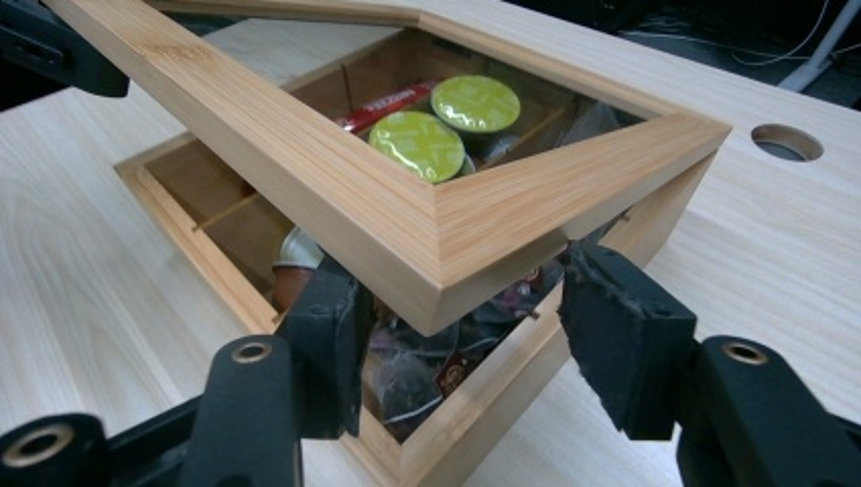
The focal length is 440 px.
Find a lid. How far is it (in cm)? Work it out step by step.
Location: (474, 102)
Endpoints: (433, 104), (518, 104)
Size in pixels = 518 - 433 = 85 px
True size: about 5.1 cm
Distance = focal length * true size / size in pixels = 440 * 5.1 / 85 = 26.4 cm
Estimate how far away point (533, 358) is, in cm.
15.2
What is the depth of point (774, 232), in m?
0.288
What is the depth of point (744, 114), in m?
0.377
